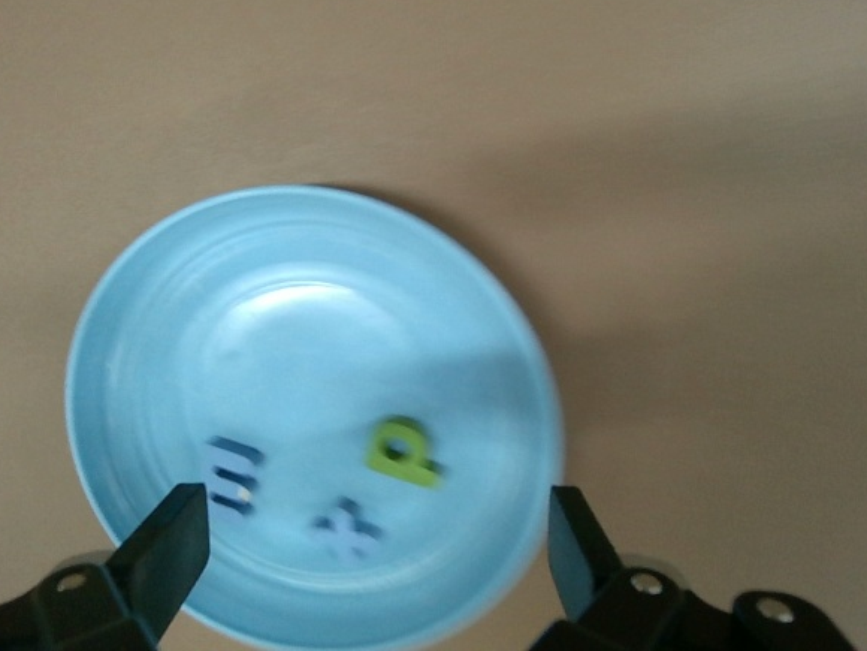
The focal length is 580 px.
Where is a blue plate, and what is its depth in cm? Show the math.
Location: (305, 321)
Opposite edges: (66, 418), (561, 418)
Span in pixels = 561 - 66 = 495 px
Physical span ~ 19.8 cm
Distance from the camera = focal length * physical span / span in pixels = 580 * 19.8 / 495 = 23.2 cm
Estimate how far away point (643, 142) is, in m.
0.21
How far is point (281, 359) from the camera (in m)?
0.24
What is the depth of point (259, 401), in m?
0.25
